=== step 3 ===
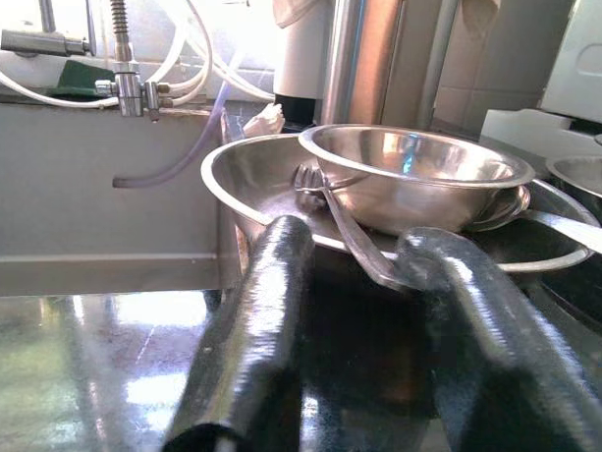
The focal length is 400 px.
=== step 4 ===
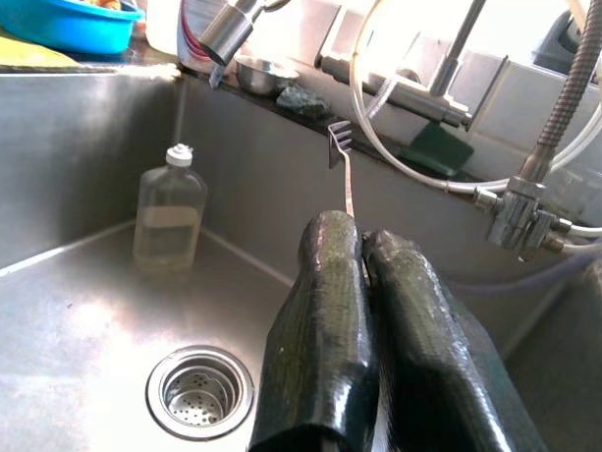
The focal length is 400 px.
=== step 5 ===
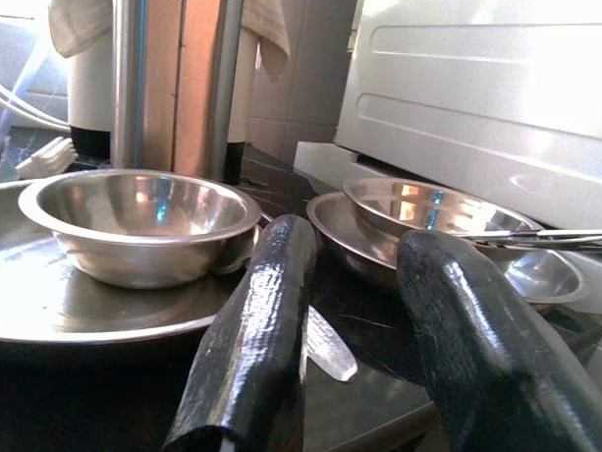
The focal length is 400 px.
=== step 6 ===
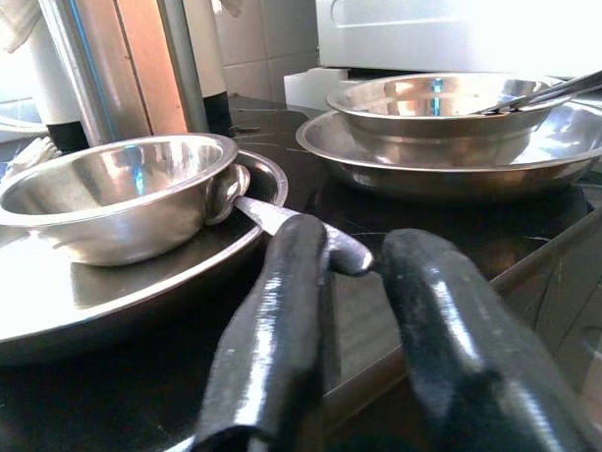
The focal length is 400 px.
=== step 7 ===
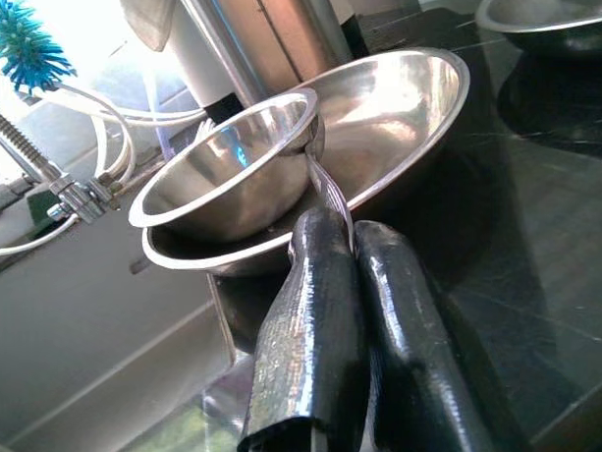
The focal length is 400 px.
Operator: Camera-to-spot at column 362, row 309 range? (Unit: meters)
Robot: From the lens, the spot at column 362, row 309 is about 0.065 m away.
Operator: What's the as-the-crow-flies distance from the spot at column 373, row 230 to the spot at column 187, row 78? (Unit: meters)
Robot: The distance from the spot at column 373, row 230 to the spot at column 187, row 78 is 0.408 m.
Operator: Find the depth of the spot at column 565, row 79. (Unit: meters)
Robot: From the lens, the spot at column 565, row 79 is about 0.201 m away.
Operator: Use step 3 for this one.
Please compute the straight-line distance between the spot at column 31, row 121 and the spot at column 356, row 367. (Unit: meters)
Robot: Going straight from the spot at column 31, row 121 to the spot at column 356, row 367 covers 0.536 m.
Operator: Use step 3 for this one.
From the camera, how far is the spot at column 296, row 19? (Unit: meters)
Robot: The spot at column 296, row 19 appears at a camera distance of 0.420 m.
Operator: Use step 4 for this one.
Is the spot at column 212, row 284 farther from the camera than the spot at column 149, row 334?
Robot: Yes
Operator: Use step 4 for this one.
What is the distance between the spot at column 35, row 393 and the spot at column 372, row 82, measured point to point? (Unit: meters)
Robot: The real-world distance between the spot at column 35, row 393 and the spot at column 372, row 82 is approximately 0.450 m.
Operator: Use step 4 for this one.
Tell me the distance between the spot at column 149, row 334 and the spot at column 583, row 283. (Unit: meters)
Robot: The spot at column 149, row 334 and the spot at column 583, row 283 are 0.440 m apart.
